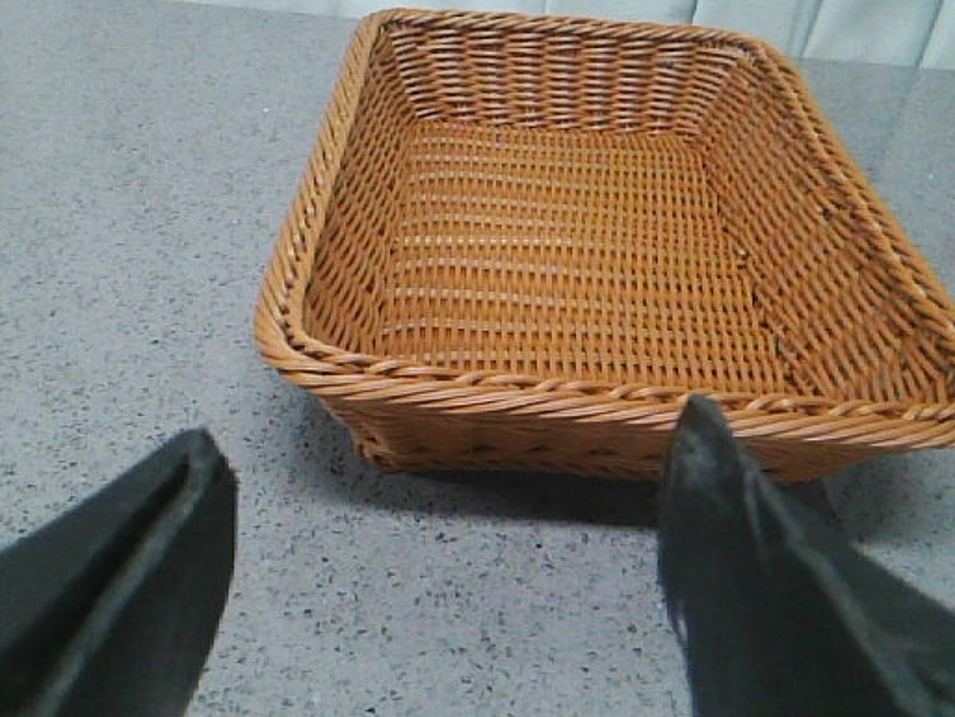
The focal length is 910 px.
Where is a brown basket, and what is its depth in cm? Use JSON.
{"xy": [563, 225], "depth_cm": 45.9}
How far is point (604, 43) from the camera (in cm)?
53.5
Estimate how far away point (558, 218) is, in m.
0.465
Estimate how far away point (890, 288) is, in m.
0.347
